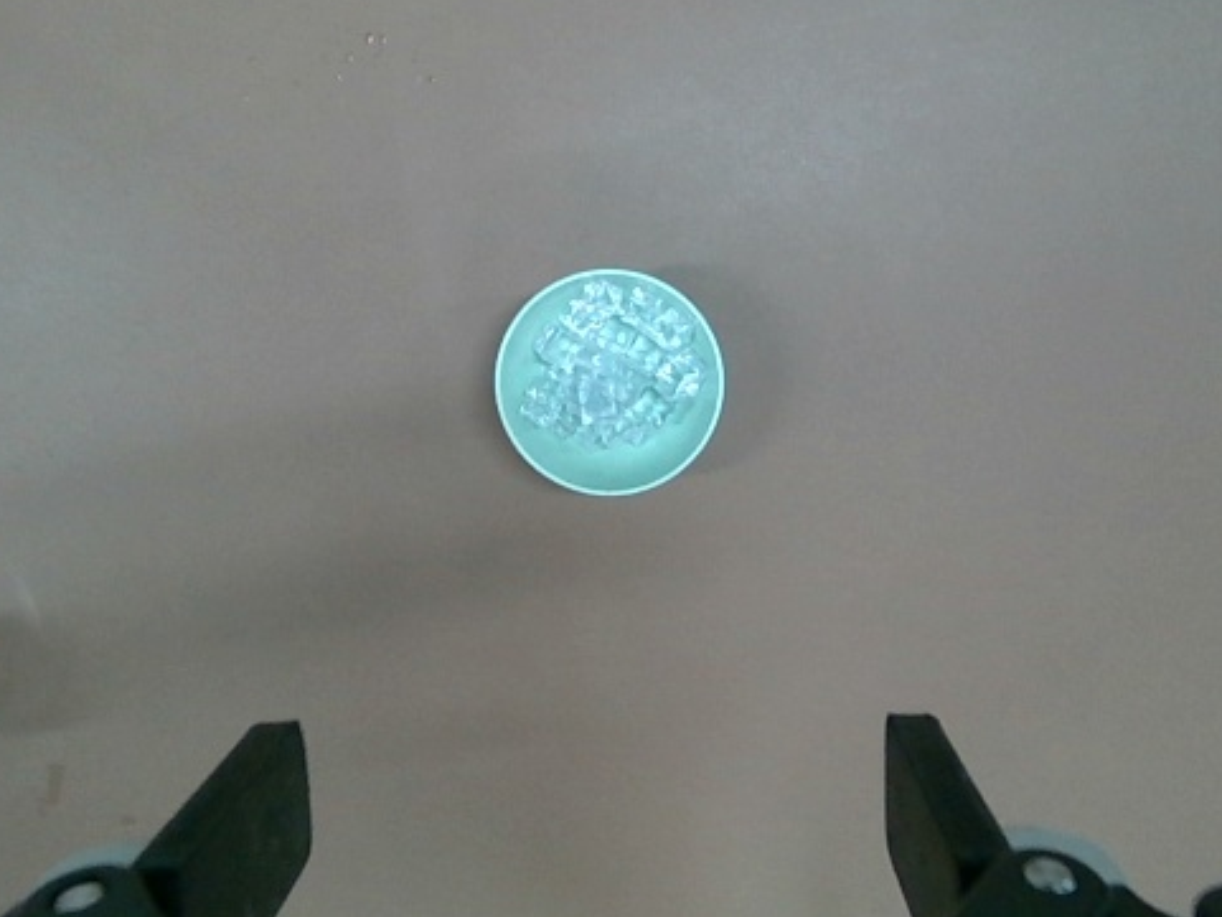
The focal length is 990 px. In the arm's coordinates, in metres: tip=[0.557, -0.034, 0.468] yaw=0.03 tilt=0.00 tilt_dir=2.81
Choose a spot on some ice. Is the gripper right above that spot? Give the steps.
Ice: at (608, 374)
Spot straight below the gripper: (638, 393)
Gap right in the picture ~ -0.018 m
Gap up in the picture ~ 0.013 m
Picture right, in the arm's axes = (cos(yaw), sin(yaw)) = (cos(0.03), sin(0.03)) = (1.000, 0.030)
Picture up, in the arm's axes = (-sin(yaw), cos(yaw)) = (-0.030, 1.000)
Move = gap right * picture right + gap up * picture up = -0.018 * (1.000, 0.030) + 0.013 * (-0.030, 1.000) = (-0.018, 0.012) m
Target = tip + move = (0.557, -0.034) + (-0.018, 0.012) = (0.539, -0.022) m
Length of the move = sqrt((-0.018)**2 + 0.012**2) = 0.022 m
Lined up (within 0.02 m)? 0.022 >= 0.02, so no
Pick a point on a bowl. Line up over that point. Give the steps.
Bowl: at (529, 420)
Spot straight below the gripper: (638, 393)
Gap right in the picture ~ -0.065 m
Gap up in the picture ~ -0.014 m
Picture right, in the arm's axes = (cos(yaw), sin(yaw)) = (cos(0.03), sin(0.03)) = (1.000, 0.030)
Picture up, in the arm's axes = (-sin(yaw), cos(yaw)) = (-0.030, 1.000)
Move = gap right * picture right + gap up * picture up = -0.065 * (1.000, 0.030) + (-0.014) * (-0.030, 1.000) = (-0.065, -0.016) m
Target = tip + move = (0.557, -0.034) + (-0.065, -0.016) = (0.492, -0.050) m
Length of the move = sqrt((-0.065)**2 + (-0.016)**2) = 0.067 m
Lined up before moving (within 0.02 m)? 0.067 >= 0.02, so no
